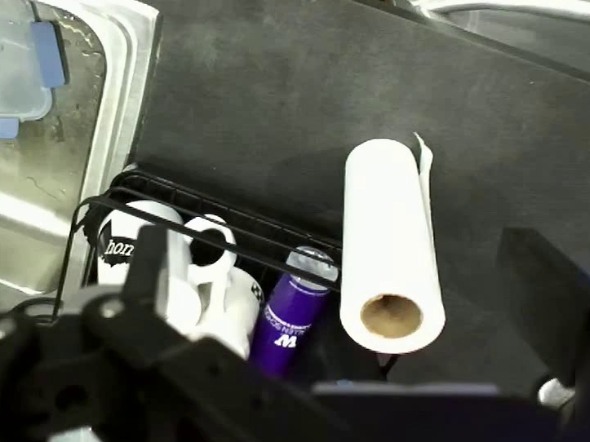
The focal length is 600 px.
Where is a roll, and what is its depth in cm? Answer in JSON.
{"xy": [402, 316], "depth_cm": 41.8}
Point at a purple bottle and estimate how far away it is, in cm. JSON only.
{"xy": [286, 318], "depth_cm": 55.6}
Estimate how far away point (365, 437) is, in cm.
7.6
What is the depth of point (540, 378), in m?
0.66
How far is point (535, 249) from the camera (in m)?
0.14
